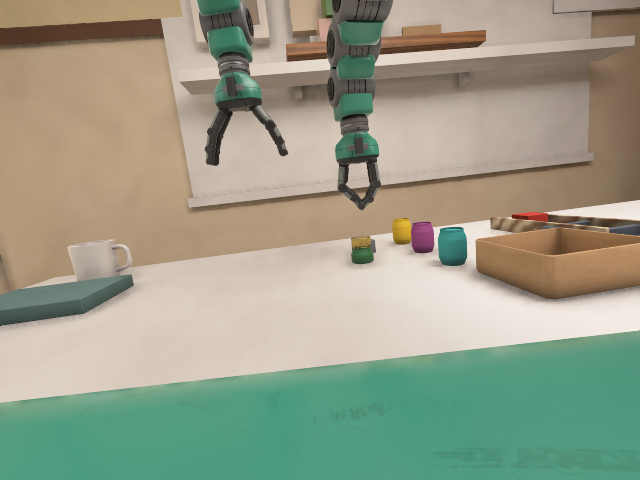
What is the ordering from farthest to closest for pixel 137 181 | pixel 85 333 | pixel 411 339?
1. pixel 137 181
2. pixel 85 333
3. pixel 411 339

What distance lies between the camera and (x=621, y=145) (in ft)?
6.075

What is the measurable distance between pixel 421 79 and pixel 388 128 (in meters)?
0.325

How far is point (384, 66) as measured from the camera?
139.9cm

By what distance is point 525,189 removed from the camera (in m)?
1.825

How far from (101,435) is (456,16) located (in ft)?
7.098

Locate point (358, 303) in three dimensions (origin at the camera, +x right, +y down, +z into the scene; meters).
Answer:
(0.049, 0.080, 0.367)

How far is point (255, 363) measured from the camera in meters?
0.258

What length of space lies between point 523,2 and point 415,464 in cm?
239.4

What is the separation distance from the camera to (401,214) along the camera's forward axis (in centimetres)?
176.2

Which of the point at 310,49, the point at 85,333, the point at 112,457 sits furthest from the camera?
the point at 310,49

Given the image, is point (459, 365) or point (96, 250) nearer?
point (459, 365)

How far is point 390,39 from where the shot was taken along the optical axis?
4.602 ft

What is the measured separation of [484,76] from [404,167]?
2.262 ft

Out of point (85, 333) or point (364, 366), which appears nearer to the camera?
point (364, 366)

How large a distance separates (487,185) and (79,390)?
2.038 meters

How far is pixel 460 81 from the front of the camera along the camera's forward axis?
1.631 m

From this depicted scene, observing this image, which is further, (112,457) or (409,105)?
(409,105)

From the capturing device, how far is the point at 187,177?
1.601 meters

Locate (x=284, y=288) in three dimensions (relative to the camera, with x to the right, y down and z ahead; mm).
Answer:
(-57, 78, 463)

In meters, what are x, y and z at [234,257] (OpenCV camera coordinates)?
(-0.231, 0.047, 0.783)

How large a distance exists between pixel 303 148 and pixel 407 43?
716mm

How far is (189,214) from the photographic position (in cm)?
163.1
